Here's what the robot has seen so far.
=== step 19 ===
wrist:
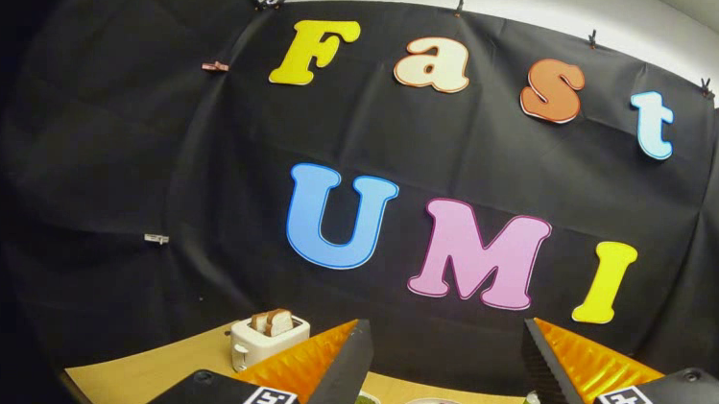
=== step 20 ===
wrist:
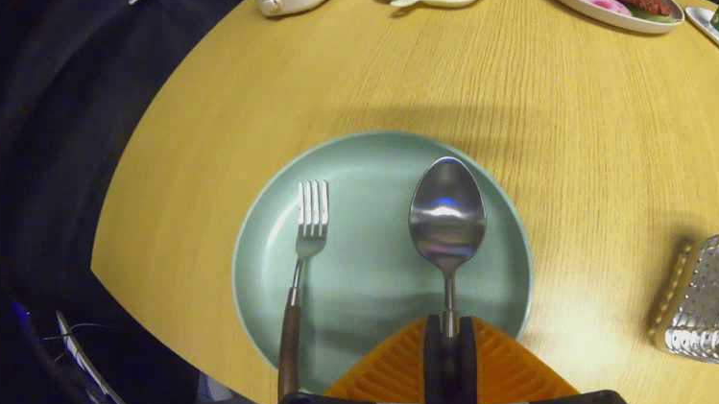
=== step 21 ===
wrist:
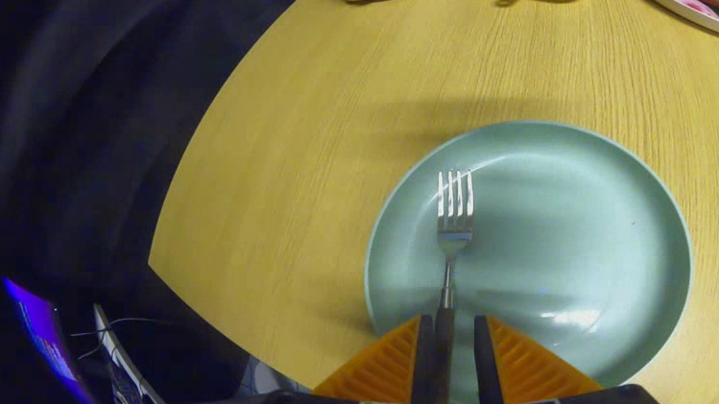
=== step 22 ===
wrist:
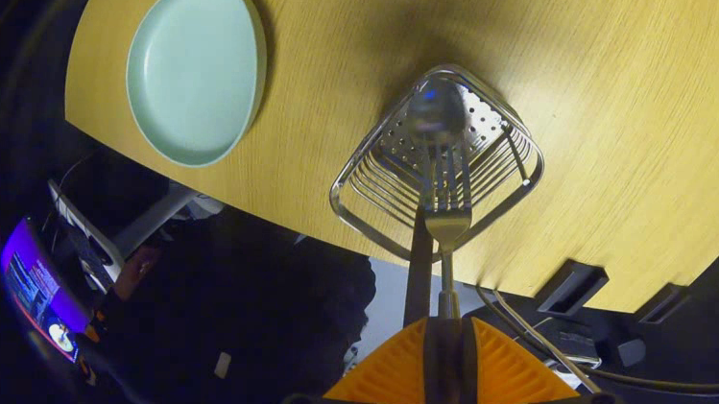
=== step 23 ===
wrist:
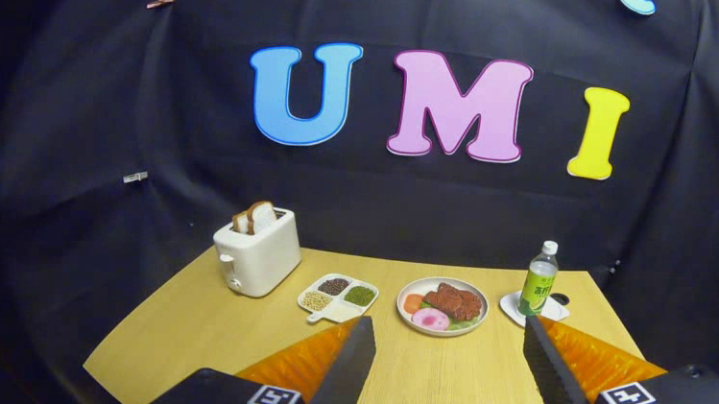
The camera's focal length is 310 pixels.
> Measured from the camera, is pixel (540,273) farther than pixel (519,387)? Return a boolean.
True
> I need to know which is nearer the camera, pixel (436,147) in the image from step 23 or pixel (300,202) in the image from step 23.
Pixel (436,147) in the image from step 23.
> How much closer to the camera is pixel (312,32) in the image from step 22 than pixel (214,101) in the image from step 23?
63.5 cm.
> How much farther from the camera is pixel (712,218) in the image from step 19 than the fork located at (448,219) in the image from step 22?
31.0 cm.
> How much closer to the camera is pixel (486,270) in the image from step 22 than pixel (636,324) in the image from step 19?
28.1 cm.
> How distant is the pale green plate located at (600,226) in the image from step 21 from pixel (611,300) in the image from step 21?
5.7 cm.
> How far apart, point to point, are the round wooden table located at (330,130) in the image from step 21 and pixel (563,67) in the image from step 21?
23.8 cm.
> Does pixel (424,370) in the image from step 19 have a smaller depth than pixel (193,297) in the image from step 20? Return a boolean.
False
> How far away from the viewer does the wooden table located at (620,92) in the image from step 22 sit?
15.6 cm.
